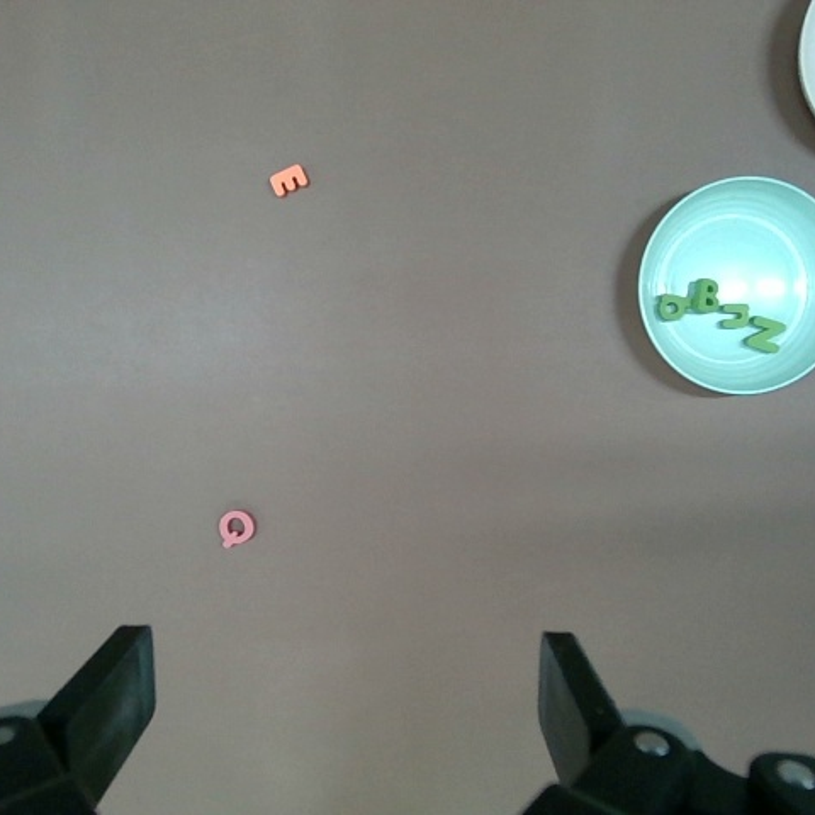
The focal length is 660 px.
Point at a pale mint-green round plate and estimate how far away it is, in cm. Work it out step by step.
Pixel: (747, 272)
Opposite edges: (746, 177), (746, 393)
Apparent span = 393 − 177 = 216 px
True span ≈ 19.8 cm
Depth = focal length × true span ÷ apparent span = 660 × 19.8 ÷ 216 = 60.5 cm
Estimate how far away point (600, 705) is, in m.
0.117
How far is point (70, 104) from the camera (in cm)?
62.0
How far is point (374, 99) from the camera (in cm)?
61.8
